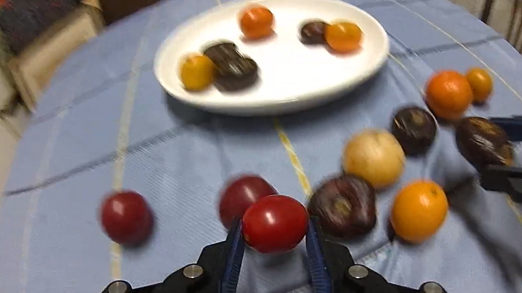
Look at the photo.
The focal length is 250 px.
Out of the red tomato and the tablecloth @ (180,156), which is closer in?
the red tomato
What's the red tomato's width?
roughly 2.9 centimeters
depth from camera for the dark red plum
roughly 13.6 centimeters
